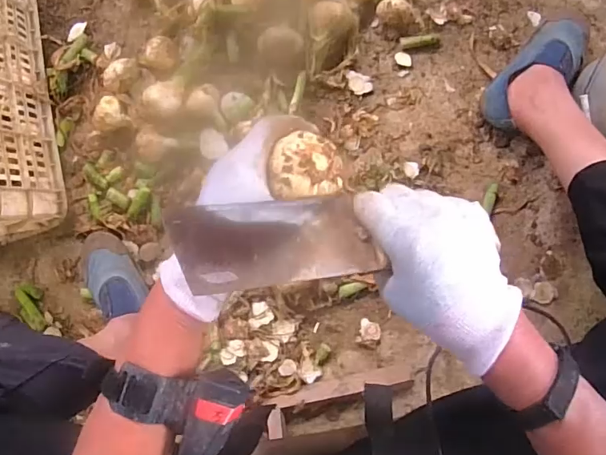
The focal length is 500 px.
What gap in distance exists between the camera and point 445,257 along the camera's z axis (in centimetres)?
28.7

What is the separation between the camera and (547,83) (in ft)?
1.91

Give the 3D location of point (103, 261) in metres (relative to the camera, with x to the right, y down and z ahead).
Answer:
(-0.286, 0.045, 0.669)

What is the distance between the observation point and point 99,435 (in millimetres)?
293

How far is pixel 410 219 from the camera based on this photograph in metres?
0.29

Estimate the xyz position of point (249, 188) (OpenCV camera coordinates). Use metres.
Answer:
(-0.035, -0.025, 0.322)

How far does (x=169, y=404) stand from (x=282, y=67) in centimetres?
50.1

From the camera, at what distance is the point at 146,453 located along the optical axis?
0.30 meters

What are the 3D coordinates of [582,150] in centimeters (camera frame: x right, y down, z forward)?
(34.6, -10.2, 53.6)

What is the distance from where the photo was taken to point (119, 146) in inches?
27.76

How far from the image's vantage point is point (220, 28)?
2.182 feet

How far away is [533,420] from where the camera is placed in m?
0.30

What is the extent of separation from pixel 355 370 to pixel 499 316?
42.4 centimetres

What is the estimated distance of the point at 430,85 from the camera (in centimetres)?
67.9

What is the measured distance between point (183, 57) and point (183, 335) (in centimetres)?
49.0
